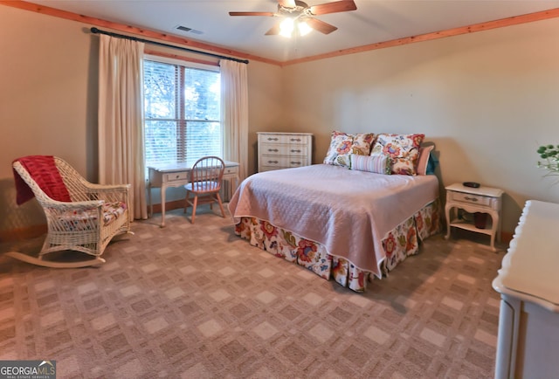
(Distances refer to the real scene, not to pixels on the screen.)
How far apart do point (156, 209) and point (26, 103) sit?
6.12ft

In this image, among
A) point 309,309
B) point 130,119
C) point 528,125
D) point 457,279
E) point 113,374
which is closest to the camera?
point 113,374

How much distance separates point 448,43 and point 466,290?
280cm

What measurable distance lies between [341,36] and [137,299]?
3703mm

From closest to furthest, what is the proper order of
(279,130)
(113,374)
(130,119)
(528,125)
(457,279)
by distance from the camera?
(113,374), (457,279), (528,125), (130,119), (279,130)

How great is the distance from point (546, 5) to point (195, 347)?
408 centimetres

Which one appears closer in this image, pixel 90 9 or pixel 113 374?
pixel 113 374

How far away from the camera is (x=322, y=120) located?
193 inches

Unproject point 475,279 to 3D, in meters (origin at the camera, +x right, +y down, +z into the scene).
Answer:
(1.64, 0.75, 2.47)

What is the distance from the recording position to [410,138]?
356 centimetres

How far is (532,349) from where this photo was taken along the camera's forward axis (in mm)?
756

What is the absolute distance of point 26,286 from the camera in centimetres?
223

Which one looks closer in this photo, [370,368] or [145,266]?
[370,368]

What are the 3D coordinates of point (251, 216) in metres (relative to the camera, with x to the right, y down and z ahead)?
(-0.30, 0.28, 3.06)

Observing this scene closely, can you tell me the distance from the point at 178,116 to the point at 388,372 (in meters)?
3.93

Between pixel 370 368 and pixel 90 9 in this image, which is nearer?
pixel 370 368

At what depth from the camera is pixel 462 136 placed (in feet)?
11.3

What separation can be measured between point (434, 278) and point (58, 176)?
3671mm

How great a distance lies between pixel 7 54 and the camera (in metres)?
2.88

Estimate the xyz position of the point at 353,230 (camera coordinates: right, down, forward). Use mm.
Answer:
(559, 308, 2229)

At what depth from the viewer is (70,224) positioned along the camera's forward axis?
8.45 ft

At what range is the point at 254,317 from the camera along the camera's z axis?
194 cm

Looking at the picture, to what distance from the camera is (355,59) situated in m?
4.32
